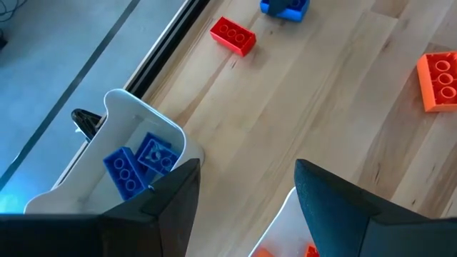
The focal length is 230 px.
How far must the jaws travel forward to reach the level of the blue block at (121,163)?
[A] 53 mm [B] 96 mm [C] 176 mm [D] 29 mm
Answer: [C]
Would you say the white bin at (86,193) is left or right of the gripper?
[A] left [B] right
Answer: [A]
Find the left/right offset of the orange block at (437,64) relative to the tips of the gripper.
[A] left by 223 mm [B] right by 223 mm
Answer: [B]
